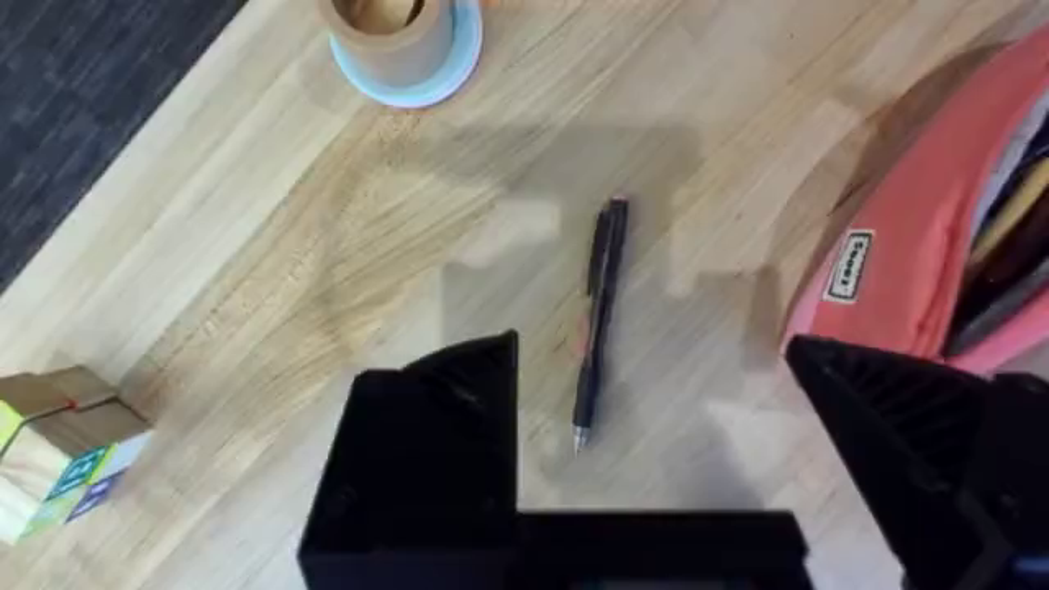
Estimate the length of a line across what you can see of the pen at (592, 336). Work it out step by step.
Physical size ≈ 13.8 cm
Edge pixels: (575, 442), (616, 198)
Apparent size = √((616 - 575)² + (442 - 198)²) = 247 px
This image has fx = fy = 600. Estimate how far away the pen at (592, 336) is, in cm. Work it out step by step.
Depth = focal length · physical size / apparent size = 600 · 13.8 / 247 = 33.5 cm
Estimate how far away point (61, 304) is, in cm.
35.4
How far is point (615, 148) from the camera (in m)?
0.33
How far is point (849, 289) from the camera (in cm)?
29.0
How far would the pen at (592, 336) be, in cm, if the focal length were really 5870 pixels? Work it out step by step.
Depth = focal length · physical size / apparent size = 5870 · 13.8 / 247 = 328.0 cm
